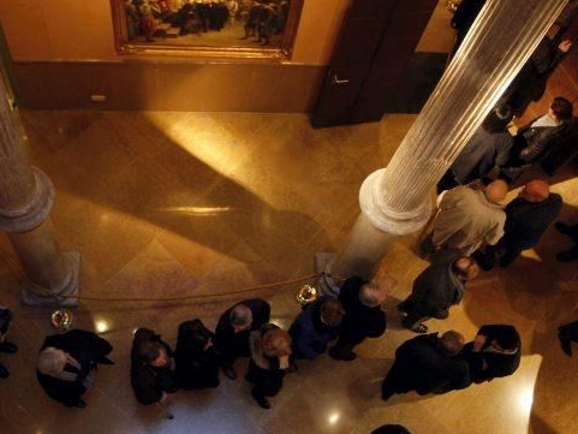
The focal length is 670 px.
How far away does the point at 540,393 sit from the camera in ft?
22.5

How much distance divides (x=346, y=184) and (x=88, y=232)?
2.91 meters

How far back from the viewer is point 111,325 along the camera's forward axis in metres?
6.43

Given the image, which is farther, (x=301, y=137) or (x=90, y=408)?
(x=301, y=137)

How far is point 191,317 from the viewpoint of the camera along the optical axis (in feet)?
21.7

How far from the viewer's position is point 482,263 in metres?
7.29

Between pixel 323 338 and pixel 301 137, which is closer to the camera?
pixel 323 338

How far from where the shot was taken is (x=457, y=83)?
4394mm

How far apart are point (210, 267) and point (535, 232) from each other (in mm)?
3200

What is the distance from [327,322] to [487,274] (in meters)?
2.66

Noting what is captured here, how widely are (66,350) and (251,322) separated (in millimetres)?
1526

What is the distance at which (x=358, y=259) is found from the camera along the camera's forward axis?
6.43m

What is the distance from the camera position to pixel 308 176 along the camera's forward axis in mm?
7705

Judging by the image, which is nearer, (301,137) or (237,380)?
(237,380)

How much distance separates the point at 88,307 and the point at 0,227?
1610 millimetres

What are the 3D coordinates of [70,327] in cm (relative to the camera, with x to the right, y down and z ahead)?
(-209, 106, 629)

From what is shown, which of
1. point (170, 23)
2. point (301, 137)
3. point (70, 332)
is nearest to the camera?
point (70, 332)

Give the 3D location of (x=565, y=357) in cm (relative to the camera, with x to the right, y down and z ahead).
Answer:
(278, 142, 707)

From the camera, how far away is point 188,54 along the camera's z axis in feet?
23.0

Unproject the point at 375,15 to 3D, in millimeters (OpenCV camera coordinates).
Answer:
(846, -1989, 6717)

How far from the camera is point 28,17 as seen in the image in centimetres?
638

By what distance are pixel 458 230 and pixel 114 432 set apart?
3.65 metres

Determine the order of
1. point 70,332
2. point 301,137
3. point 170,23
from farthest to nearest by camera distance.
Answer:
point 301,137 → point 170,23 → point 70,332
